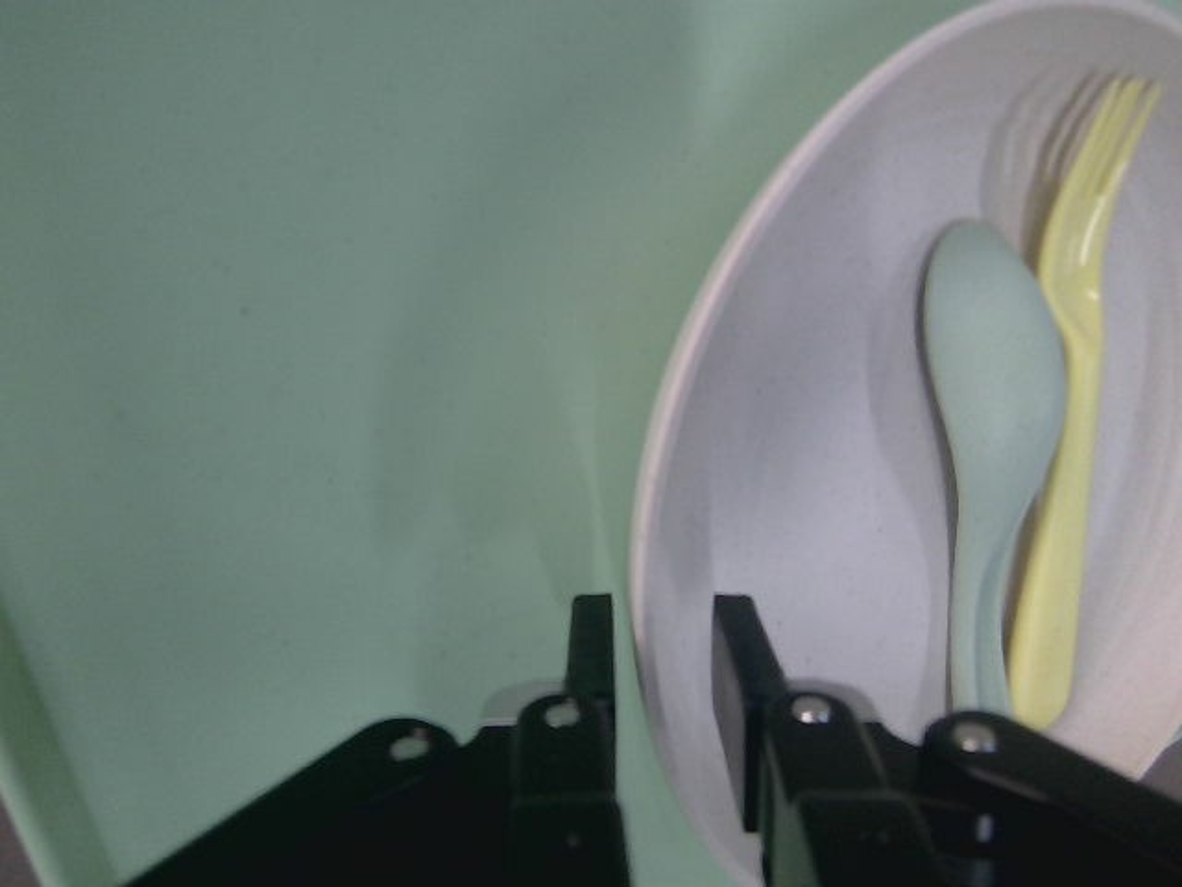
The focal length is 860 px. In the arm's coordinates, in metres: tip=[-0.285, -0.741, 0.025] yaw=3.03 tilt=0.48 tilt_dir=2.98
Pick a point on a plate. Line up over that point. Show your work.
Plate: pixel (796, 481)
Going straight down, the gripper lands at: (668, 650)
Offset right in the picture ≈ 0.038 m
Offset up in the picture ≈ 0.023 m
Picture right, in the arm's axes = (cos(yaw), sin(yaw)) = (cos(3.03), sin(3.03)) = (-0.994, 0.111)
Picture up, in the arm's axes = (-sin(yaw), cos(yaw)) = (-0.111, -0.994)
Move = offset right × picture right + offset up × picture up = 0.038 × (-0.994, 0.111) + 0.023 × (-0.111, -0.994) = (-0.040, -0.019) m
Goal = tip + move = (-0.285, -0.741) + (-0.040, -0.019) = (-0.325, -0.760) m
Length of the move = √((-0.040)² + (-0.019)²) = 0.044 m
Lined up to begin with (within 0.02 m)? 0.044 ≥ 0.02, so no
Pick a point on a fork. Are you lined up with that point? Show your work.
Fork: pixel (1079, 370)
Going straight down, the gripper lands at: (668, 650)
Offset right in the picture ≈ 0.111 m
Offset up in the picture ≈ 0.043 m
Picture right, in the arm's axes = (cos(yaw), sin(yaw)) = (cos(3.03), sin(3.03)) = (-0.994, 0.111)
Picture up, in the arm's axes = (-sin(yaw), cos(yaw)) = (-0.111, -0.994)
Move = offset right × picture right + offset up × picture up = 0.111 × (-0.994, 0.111) + 0.043 × (-0.111, -0.994) = (-0.115, -0.030) m
Goal = tip + move = (-0.285, -0.741) + (-0.115, -0.030) = (-0.400, -0.771) m
Length of the move = √((-0.115)² + (-0.030)²) = 0.119 m
Lined up (within 0.02 m)? 0.119 ≥ 0.02, so no
